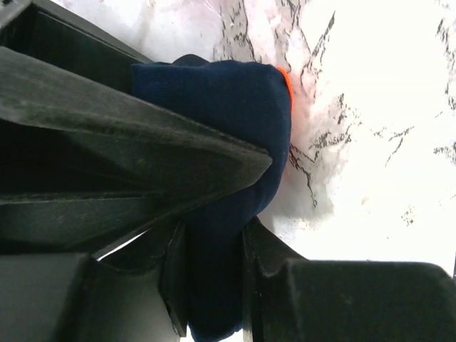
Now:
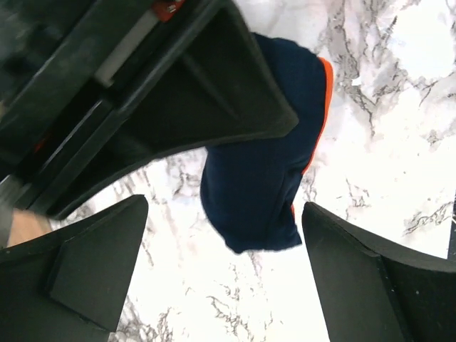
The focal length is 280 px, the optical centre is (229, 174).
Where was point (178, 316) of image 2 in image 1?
out of view
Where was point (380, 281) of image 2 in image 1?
on the gripper
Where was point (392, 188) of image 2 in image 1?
hidden
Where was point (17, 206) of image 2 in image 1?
moved
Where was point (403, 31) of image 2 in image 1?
[347, 41]
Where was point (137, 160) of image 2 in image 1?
moved
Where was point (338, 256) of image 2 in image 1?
on the gripper
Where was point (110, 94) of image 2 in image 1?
moved
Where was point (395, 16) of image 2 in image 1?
[331, 15]
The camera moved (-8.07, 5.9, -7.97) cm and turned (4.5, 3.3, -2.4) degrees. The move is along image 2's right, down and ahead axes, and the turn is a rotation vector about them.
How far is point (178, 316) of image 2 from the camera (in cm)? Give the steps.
Same point in image 1: out of view, so can't triangulate
Depth: about 34.7 cm
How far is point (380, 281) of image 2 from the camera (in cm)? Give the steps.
Same point in image 1: it moves with the camera, so can't triangulate
Depth: about 6.8 cm
